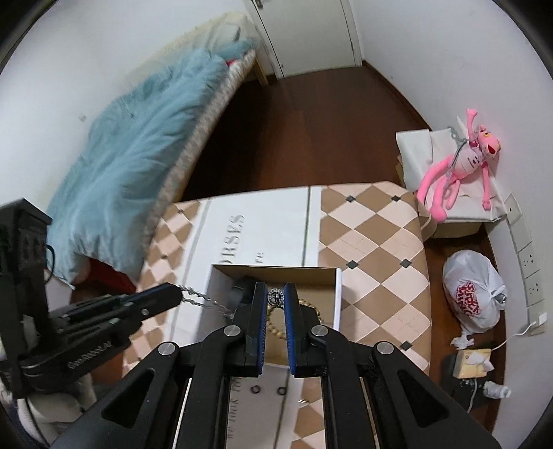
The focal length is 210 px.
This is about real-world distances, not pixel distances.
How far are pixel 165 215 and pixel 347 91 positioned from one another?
1.63m

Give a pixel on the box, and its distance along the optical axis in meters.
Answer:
[337,293], 0.220 meters

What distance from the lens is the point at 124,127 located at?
113.3 centimetres

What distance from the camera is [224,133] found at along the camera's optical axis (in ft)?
4.95

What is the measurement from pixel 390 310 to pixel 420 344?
0.07m

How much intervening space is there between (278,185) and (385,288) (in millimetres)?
867

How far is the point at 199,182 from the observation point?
1278 millimetres

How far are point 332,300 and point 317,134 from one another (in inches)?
44.68

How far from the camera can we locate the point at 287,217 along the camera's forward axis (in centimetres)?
38.0

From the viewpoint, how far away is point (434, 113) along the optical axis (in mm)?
723

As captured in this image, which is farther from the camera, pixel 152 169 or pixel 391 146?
pixel 391 146

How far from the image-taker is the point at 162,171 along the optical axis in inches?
22.01

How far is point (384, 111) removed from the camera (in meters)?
1.11

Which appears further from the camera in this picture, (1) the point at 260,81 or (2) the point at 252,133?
(1) the point at 260,81

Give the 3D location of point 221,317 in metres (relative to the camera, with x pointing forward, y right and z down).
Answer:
(0.302, -0.082, 0.127)

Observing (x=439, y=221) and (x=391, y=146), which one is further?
(x=391, y=146)

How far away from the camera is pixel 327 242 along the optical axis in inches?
13.06

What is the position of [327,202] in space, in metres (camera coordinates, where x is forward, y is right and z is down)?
(0.367, 0.094, -0.057)
